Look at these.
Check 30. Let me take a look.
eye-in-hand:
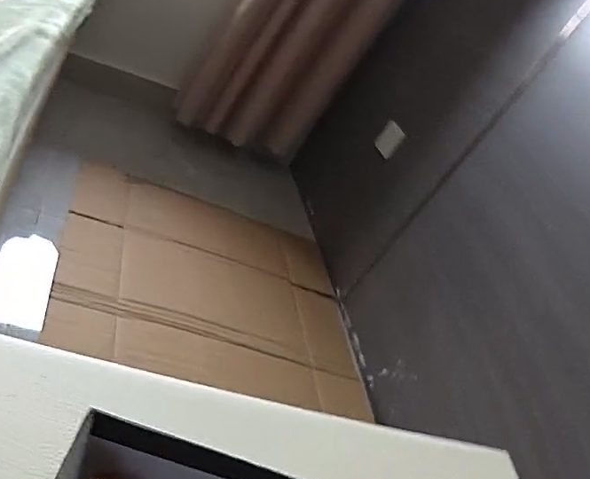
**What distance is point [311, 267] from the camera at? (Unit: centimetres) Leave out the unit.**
144.8

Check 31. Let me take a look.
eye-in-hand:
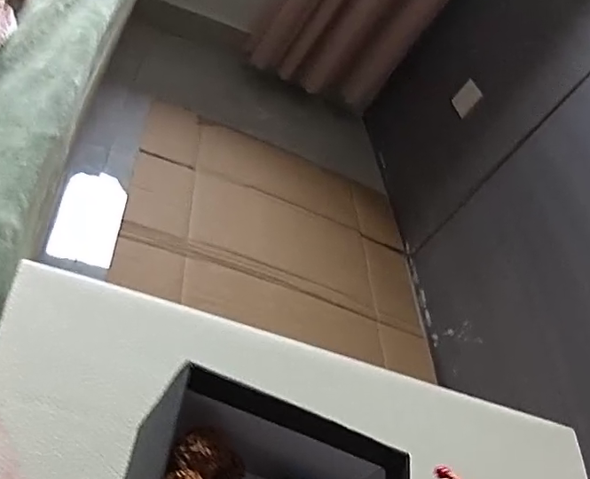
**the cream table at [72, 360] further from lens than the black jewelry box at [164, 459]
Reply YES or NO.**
YES

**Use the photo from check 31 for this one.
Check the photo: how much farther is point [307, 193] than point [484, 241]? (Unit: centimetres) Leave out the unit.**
19.7

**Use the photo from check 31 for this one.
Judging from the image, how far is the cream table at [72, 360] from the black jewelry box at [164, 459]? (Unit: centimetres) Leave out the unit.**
9.4

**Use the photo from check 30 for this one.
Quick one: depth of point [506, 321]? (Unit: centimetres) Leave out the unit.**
91.6

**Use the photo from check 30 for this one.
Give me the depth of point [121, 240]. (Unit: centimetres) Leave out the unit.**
110.9

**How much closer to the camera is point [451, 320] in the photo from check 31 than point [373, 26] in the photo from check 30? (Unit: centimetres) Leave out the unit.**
43.3

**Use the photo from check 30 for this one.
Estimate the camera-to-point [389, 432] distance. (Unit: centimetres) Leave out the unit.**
36.3

